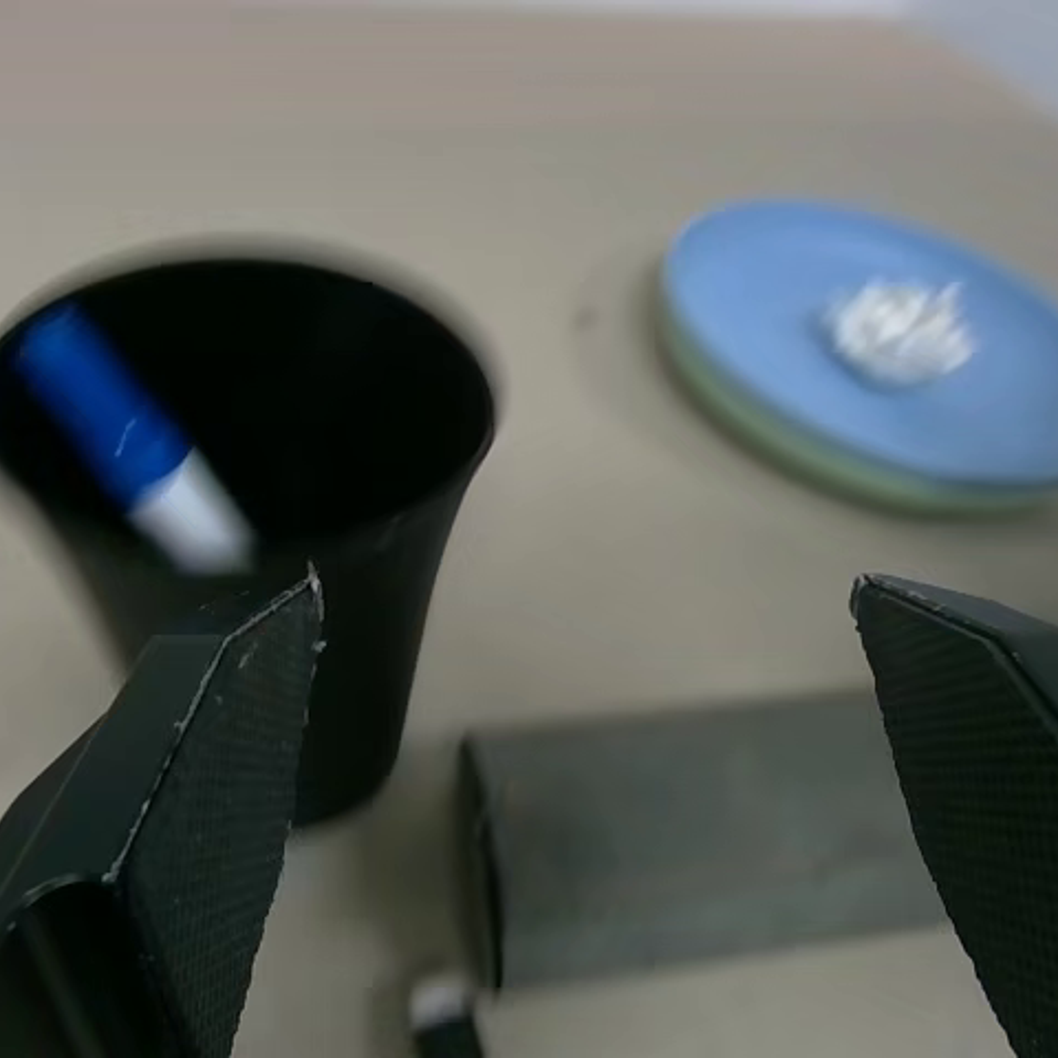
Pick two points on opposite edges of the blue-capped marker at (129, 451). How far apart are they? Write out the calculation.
True span: about 1.8 cm
Opposite edges: (98, 477), (171, 419)
Apparent span = sqrt((171 - 98)^2 + (477 - 419)^2) = 93 px
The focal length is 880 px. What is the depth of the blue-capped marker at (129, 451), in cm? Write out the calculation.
Depth = focal length * true span / apparent span = 880 * 1.8 / 93 = 17.0 cm
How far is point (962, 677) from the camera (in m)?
0.080
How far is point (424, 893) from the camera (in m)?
0.213
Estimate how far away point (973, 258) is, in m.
0.438
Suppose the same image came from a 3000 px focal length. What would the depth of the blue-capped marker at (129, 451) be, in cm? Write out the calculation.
Depth = focal length * true span / apparent span = 3000 * 1.8 / 93 = 58.1 cm
